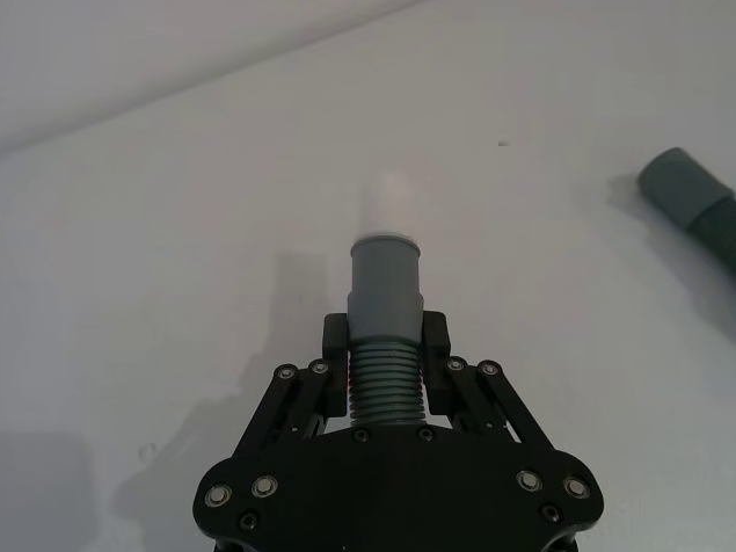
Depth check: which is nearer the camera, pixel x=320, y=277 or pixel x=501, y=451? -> pixel x=501, y=451
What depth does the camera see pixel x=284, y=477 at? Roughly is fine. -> about 11cm
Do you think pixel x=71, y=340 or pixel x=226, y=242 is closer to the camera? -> pixel x=71, y=340
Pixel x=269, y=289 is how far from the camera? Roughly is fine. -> about 22cm
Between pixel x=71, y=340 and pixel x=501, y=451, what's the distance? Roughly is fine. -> about 18cm
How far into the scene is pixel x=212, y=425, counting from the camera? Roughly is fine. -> about 18cm
